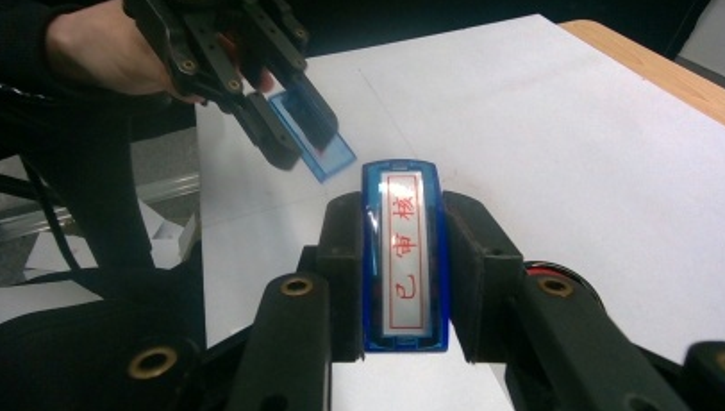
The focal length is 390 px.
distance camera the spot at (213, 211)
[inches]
13.1 in
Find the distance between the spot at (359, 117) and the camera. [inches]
16.3 in
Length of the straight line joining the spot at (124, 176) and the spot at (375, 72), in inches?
12.1 in
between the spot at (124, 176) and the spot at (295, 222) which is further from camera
the spot at (124, 176)
